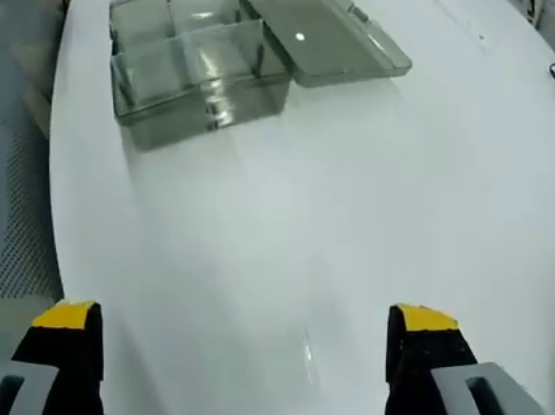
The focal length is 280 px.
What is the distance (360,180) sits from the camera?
0.19 meters

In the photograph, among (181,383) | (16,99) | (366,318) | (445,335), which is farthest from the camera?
(16,99)

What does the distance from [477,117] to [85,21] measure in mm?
468

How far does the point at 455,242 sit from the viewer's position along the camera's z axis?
188 mm

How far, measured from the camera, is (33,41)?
198 millimetres

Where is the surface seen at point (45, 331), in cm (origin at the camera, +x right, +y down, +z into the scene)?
(-8.1, 4.8, 6.9)

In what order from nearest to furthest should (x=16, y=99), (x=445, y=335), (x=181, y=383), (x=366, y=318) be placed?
(x=445, y=335), (x=181, y=383), (x=366, y=318), (x=16, y=99)

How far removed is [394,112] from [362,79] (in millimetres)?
50

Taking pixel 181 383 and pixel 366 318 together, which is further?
pixel 366 318

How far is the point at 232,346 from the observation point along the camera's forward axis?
0.491 feet

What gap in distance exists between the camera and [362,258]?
17.6 centimetres

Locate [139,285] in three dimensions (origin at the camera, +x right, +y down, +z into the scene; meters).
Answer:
(-0.083, 0.050, 0.153)

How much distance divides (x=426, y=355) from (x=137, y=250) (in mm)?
162

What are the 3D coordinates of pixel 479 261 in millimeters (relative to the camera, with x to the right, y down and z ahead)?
(167, 48, 186)

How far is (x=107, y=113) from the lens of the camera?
0.19m

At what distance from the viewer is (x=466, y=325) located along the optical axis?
6.61 inches

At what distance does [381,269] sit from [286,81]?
0.445 ft

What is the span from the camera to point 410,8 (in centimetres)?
29.9

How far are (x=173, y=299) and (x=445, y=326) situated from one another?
14.2 centimetres

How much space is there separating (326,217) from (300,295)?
53 millimetres

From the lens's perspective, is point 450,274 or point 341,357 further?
point 450,274

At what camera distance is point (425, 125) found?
22.1 cm

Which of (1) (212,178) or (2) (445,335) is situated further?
(1) (212,178)
